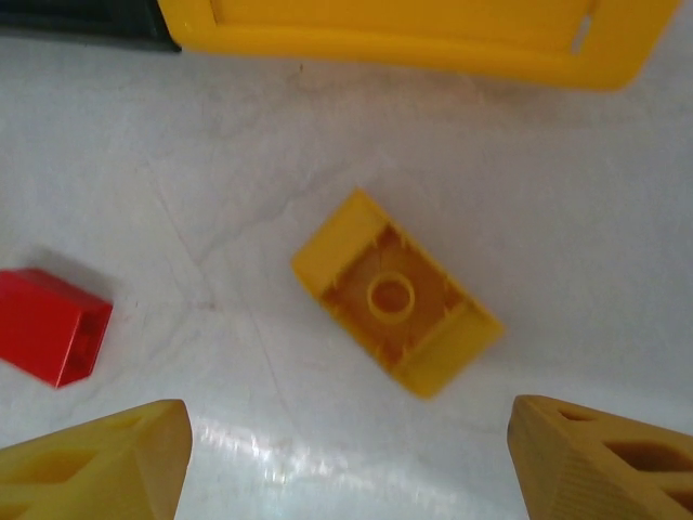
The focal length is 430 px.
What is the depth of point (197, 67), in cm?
15.2
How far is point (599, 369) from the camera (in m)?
0.128
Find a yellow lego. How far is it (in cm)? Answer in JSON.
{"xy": [379, 284], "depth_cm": 12.0}
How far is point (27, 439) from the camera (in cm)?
17.2
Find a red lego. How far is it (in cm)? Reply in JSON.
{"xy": [54, 322], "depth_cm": 14.9}
